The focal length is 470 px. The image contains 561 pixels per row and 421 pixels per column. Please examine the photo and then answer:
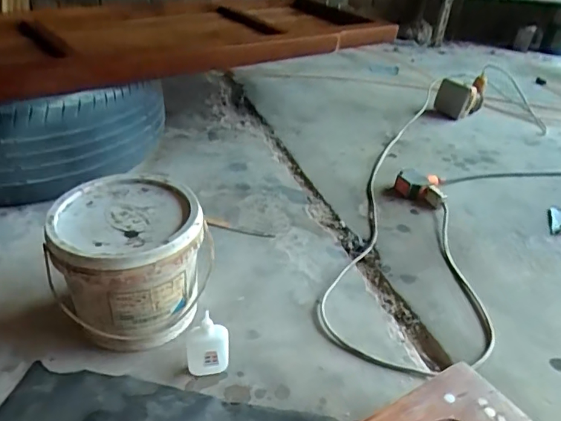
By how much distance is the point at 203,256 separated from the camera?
656mm

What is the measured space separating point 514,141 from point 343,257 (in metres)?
0.752

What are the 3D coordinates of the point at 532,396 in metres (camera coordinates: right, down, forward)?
(0.330, 0.243, 0.618)

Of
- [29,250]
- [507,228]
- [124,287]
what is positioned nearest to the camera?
[124,287]

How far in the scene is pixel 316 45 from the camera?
3.813 ft

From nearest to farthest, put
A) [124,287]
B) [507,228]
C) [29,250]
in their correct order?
[124,287] < [29,250] < [507,228]

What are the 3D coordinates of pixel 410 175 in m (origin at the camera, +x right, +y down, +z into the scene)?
(0.280, -0.075, 1.015)

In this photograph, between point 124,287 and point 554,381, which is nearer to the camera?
point 124,287

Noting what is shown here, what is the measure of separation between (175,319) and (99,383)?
0.118 m

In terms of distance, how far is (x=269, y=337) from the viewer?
0.679 m

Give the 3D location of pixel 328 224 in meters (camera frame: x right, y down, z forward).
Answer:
(0.094, 0.028, 0.923)

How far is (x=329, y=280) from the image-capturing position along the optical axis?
77.0 cm

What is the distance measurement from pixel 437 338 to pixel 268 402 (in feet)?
0.913

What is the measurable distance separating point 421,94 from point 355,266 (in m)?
1.090

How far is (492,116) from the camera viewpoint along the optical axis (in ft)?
4.687

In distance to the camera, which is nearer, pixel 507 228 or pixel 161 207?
pixel 161 207

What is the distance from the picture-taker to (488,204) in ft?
3.302

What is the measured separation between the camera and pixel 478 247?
0.882 m

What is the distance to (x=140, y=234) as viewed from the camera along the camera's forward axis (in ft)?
1.917

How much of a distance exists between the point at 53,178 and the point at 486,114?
1.209 metres

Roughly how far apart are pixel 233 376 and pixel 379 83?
127.0 cm

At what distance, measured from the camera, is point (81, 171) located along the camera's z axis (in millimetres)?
903

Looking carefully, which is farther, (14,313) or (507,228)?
(507,228)
